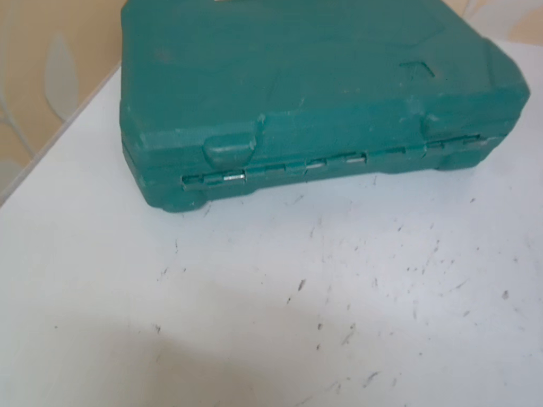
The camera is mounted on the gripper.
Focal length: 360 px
What's the camera's distance to pixel [540, 309] in centimetres? Round it. Answer in JSON. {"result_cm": 21}
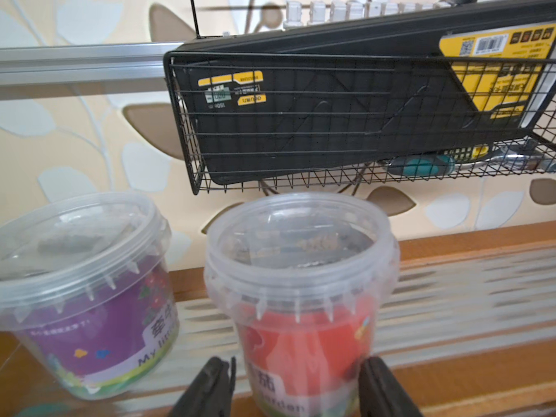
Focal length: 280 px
What's the camera's distance to pixel [192, 59] in centimetres? Round it. Answer in JSON. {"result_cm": 17}
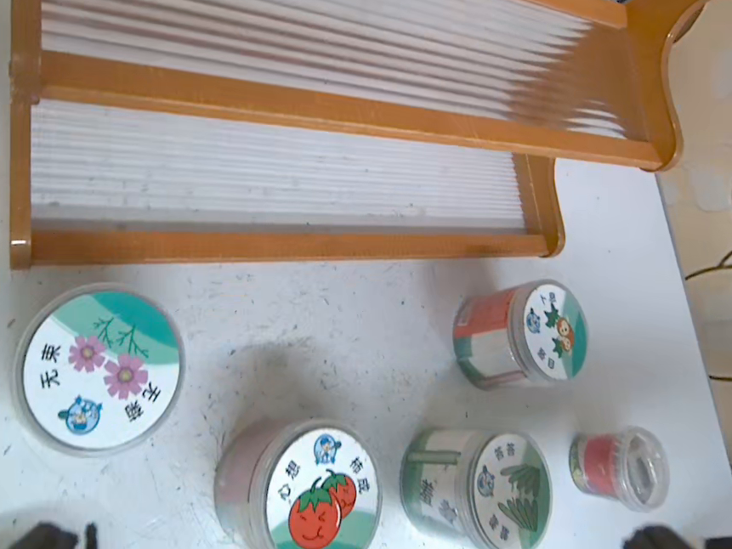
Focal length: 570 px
What's the camera's distance to pixel [672, 125] in centimetres? Round it. Answer in JSON. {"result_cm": 48}
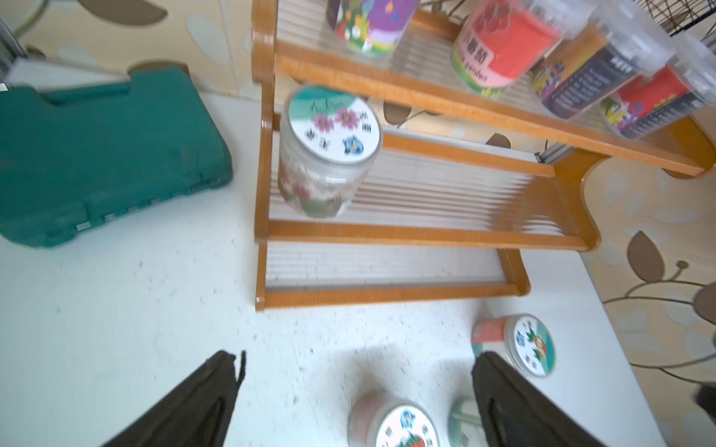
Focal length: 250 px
What's the camera's distance to pixel [202, 23] in centimetres? Round it. Answer in JSON. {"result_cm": 38}
